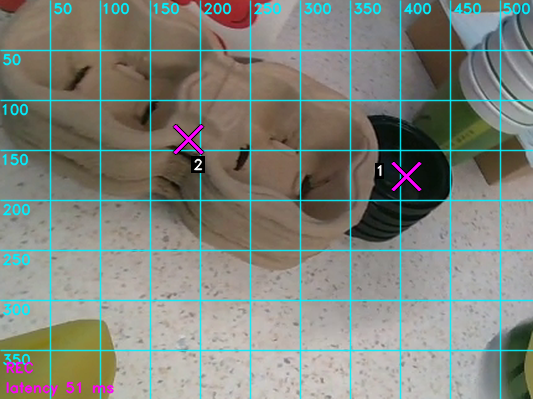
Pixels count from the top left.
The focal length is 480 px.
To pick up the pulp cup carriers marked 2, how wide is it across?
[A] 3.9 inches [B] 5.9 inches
A
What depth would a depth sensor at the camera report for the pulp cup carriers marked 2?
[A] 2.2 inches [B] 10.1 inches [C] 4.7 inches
B
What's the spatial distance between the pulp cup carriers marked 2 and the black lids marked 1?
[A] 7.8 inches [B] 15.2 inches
A
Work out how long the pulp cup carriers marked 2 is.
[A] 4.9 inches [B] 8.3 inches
B
